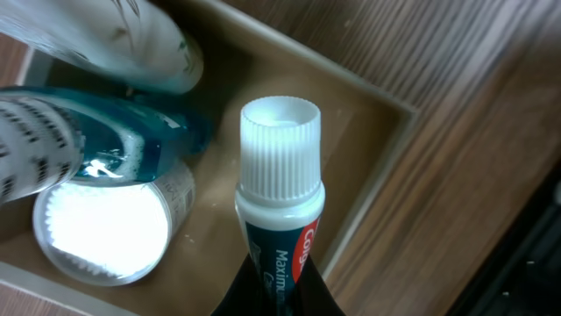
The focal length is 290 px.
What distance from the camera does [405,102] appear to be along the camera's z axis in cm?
24.8

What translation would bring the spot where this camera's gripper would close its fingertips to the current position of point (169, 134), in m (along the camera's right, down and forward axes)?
(-0.056, -0.046, 0.049)

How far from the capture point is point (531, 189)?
0.880 ft

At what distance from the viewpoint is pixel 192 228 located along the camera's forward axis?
26.2cm

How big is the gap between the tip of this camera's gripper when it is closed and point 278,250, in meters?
0.034

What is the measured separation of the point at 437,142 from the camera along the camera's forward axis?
0.839 feet

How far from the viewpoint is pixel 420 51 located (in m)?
0.240

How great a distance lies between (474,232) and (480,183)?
5.0cm

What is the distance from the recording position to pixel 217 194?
257mm

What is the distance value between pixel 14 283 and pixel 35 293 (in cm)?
1.2

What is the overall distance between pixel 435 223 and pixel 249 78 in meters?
0.219

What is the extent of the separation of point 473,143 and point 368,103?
0.355 ft

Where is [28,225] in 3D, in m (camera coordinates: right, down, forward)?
(-0.163, 0.043, 0.181)

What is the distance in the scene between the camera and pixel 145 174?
122 millimetres

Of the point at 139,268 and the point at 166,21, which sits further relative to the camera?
the point at 139,268

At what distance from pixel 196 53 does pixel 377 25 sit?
0.489ft

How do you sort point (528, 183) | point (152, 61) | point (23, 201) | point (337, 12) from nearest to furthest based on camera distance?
1. point (152, 61)
2. point (23, 201)
3. point (337, 12)
4. point (528, 183)

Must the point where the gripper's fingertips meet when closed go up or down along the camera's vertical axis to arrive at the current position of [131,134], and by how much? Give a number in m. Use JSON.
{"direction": "up", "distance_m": 0.043}

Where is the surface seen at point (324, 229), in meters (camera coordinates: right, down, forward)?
(0.041, 0.066, 0.267)

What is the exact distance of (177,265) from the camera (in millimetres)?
270

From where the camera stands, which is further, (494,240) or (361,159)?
(494,240)

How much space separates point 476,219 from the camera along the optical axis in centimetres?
27.2

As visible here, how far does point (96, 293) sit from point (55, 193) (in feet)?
0.217

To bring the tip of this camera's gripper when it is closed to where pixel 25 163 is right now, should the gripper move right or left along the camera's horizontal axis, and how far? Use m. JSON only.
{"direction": "left", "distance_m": 0.073}

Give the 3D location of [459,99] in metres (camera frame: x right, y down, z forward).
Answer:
(0.158, -0.052, 0.249)

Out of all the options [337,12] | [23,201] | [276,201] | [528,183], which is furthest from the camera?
[528,183]
